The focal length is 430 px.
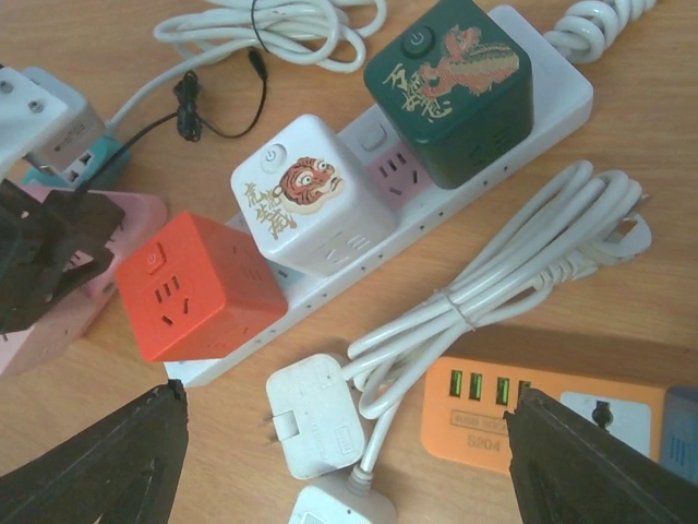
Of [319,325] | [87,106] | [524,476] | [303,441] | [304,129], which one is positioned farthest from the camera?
[319,325]

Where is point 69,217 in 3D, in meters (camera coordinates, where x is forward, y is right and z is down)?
(0.272, -0.177, -0.026)

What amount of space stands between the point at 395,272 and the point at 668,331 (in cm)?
14.0

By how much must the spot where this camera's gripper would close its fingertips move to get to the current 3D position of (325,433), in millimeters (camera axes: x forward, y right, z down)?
(149, -12, 66)

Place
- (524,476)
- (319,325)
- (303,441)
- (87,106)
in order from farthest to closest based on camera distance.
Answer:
1. (319,325)
2. (303,441)
3. (87,106)
4. (524,476)

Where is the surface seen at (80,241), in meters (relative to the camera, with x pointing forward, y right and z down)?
(0.243, -0.152, -0.010)

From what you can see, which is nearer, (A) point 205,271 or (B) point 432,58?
(B) point 432,58

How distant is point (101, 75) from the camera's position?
42.1cm

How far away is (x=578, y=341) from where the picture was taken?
216 mm

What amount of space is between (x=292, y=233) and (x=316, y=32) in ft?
0.590

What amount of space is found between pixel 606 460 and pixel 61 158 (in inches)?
10.39

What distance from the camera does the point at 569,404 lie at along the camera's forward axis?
18.7 cm

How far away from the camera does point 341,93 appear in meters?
0.302

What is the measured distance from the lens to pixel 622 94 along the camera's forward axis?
229mm

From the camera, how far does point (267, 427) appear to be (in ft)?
0.913

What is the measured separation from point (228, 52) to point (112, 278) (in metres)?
0.199

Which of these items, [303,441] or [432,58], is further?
[303,441]

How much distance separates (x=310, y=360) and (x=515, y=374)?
11.6 cm

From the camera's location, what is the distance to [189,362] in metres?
0.276

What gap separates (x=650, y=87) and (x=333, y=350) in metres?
0.229

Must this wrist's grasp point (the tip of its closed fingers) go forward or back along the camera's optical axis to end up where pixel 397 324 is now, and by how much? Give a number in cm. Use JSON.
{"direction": "forward", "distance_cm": 12.6}

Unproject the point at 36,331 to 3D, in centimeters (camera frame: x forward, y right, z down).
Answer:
(27.8, -20.3, 4.7)

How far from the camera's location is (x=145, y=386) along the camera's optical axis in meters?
0.326

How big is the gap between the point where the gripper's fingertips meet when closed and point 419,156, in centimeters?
12.9

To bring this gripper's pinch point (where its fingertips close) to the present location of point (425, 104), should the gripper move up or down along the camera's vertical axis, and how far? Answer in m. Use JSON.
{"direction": "up", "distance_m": 0.098}

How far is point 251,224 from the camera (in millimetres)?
203

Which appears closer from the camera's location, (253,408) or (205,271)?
(205,271)
